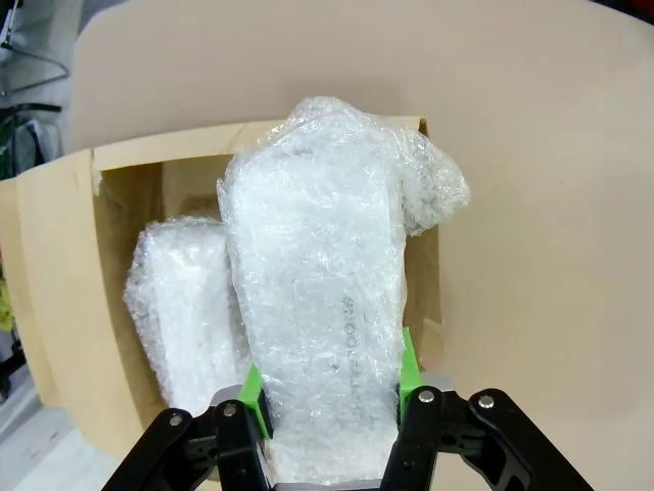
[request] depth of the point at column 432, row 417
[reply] 9.3cm
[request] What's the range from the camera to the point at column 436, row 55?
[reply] 23.1cm
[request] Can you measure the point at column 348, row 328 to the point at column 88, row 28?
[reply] 33.9cm
